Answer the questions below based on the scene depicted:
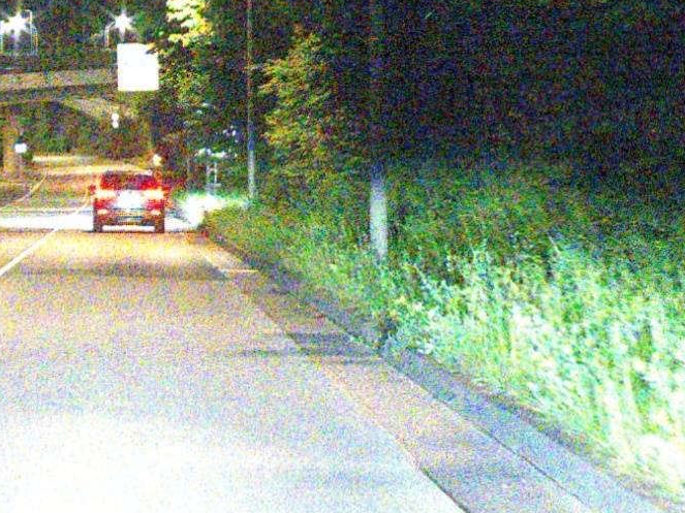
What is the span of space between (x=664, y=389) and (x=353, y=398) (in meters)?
5.88

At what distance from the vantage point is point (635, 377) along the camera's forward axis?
1816 centimetres

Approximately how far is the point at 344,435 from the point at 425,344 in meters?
6.13

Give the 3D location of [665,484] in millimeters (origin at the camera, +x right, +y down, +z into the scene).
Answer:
(1349, 948, 14915)

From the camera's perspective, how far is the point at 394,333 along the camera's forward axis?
98.0ft

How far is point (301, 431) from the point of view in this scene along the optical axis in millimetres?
20179

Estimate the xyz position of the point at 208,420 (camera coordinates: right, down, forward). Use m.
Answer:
(-0.80, 0.97, 21.01)

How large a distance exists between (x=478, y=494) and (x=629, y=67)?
13794mm

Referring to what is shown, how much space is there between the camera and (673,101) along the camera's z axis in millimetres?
27274

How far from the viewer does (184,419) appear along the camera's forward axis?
21.0 meters

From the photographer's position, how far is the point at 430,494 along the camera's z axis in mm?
16357

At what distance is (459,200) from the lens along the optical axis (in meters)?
48.2

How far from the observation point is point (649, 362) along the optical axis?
17.7 metres

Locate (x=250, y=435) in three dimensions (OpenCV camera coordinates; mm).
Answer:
(-512, 987, 19727)

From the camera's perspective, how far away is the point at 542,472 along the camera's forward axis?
57.4 feet

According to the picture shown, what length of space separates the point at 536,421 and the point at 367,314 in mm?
14695

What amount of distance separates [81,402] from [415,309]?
342 inches
